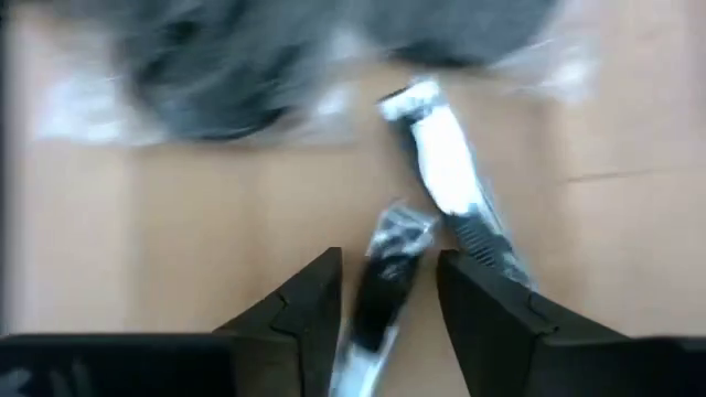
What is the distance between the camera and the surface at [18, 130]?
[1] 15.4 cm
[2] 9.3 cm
[2]
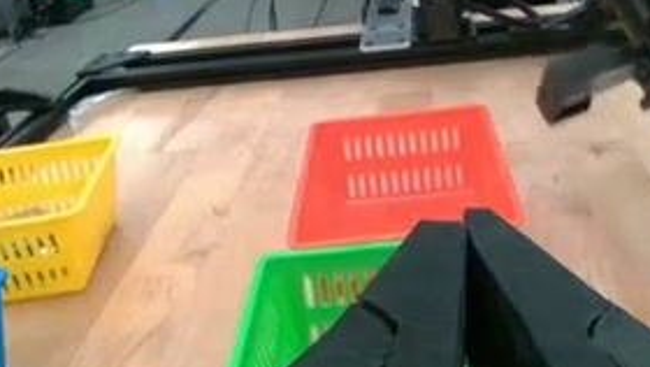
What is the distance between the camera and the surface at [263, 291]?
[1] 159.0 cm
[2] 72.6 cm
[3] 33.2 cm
[3]
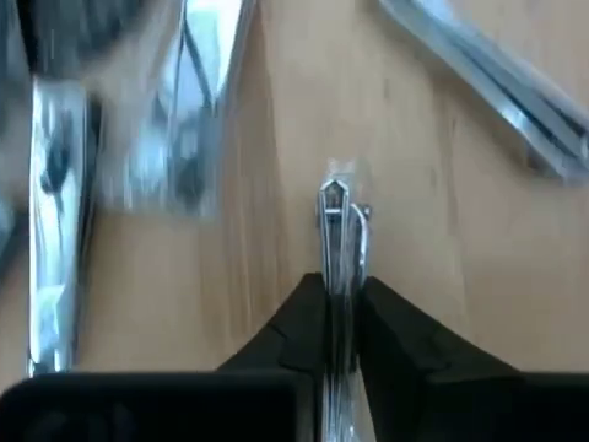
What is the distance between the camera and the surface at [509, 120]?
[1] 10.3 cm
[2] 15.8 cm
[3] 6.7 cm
[1]
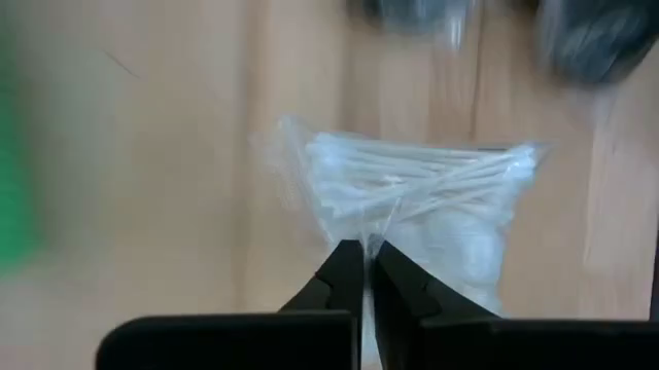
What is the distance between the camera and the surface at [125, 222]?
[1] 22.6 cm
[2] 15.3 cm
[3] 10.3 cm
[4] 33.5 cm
[2]
